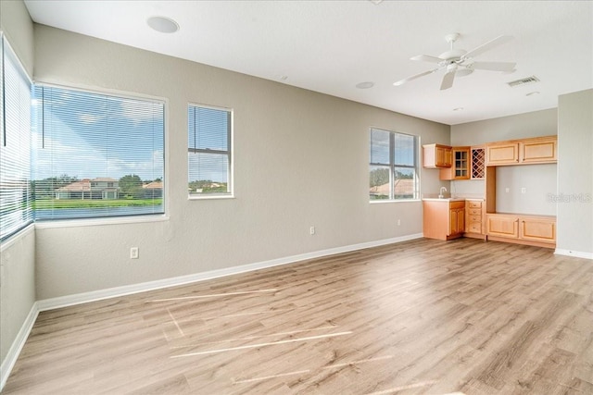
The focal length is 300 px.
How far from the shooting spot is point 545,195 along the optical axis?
6266 mm

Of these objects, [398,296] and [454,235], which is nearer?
[398,296]

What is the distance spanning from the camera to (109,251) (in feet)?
10.8

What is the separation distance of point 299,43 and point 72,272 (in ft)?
11.5

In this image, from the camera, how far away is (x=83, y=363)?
2111 millimetres

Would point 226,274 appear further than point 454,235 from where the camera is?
No

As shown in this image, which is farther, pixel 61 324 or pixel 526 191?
pixel 526 191

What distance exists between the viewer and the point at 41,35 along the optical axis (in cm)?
296

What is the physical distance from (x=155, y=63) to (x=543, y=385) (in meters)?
4.63

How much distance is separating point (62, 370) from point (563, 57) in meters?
6.04

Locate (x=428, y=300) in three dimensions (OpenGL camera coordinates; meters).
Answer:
(1.43, -1.11, -3.20)

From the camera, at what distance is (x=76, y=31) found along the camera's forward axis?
10.2ft

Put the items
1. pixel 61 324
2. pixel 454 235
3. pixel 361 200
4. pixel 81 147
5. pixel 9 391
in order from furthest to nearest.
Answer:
pixel 454 235
pixel 361 200
pixel 81 147
pixel 61 324
pixel 9 391

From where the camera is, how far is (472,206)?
275 inches

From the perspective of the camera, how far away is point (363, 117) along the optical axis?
5.86 m

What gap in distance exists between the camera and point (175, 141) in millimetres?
3717

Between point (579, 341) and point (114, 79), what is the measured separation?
5.06 metres

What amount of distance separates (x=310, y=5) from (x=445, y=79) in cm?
181

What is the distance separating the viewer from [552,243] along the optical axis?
18.7 ft

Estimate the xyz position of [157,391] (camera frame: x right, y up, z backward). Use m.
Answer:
(-0.85, -1.20, -1.82)

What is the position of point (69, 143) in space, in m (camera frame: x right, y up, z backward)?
(-2.40, 0.57, -3.12)

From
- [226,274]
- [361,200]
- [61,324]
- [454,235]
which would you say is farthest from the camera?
[454,235]

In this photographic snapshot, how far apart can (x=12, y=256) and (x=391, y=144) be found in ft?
20.8
